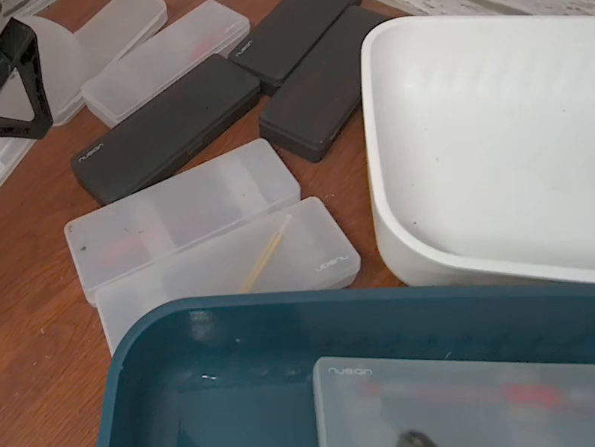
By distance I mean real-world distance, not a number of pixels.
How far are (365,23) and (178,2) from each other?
232mm

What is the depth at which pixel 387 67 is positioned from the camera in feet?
1.676

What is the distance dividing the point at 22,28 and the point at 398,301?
10.67 inches

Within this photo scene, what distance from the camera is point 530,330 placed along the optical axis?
364 mm

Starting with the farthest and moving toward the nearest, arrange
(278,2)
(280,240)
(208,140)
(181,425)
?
1. (278,2)
2. (208,140)
3. (280,240)
4. (181,425)

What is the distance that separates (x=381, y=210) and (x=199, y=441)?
18.9 centimetres

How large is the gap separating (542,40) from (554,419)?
31.2 centimetres

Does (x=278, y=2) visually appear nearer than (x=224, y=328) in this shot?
No

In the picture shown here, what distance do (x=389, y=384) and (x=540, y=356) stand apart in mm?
105

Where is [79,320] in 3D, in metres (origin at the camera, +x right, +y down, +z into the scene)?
(-0.173, 0.071, 0.377)

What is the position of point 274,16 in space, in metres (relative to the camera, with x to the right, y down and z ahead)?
(-0.029, -0.216, 0.556)

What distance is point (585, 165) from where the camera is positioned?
1.605ft

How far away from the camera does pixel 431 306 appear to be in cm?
34.0

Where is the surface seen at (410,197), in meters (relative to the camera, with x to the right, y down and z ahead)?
(0.089, -0.022, 0.457)

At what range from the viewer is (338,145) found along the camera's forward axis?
489mm

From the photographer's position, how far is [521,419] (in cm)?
35.0

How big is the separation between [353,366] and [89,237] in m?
0.219

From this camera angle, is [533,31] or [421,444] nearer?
[421,444]

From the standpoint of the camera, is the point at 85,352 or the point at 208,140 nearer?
the point at 85,352

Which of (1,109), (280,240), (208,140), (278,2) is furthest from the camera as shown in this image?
(278,2)

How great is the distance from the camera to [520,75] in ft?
1.723

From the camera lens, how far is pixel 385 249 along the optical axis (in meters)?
0.387

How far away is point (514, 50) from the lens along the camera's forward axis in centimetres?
51.0
